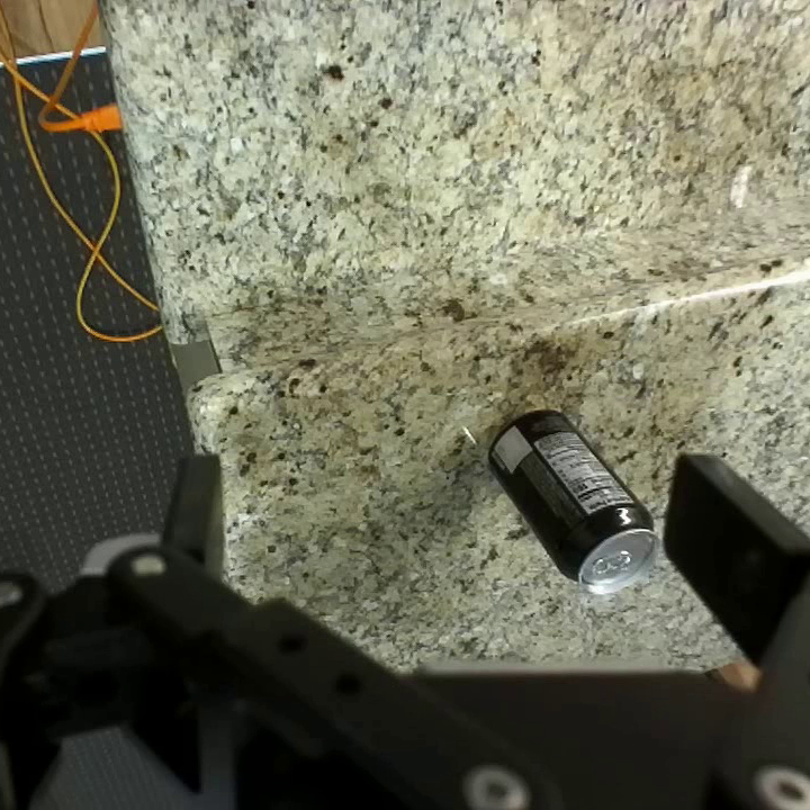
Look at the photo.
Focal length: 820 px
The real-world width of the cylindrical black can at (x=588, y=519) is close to 6 centimeters.
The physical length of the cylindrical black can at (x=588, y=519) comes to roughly 13 centimeters.
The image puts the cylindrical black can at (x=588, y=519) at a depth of 49 centimeters.
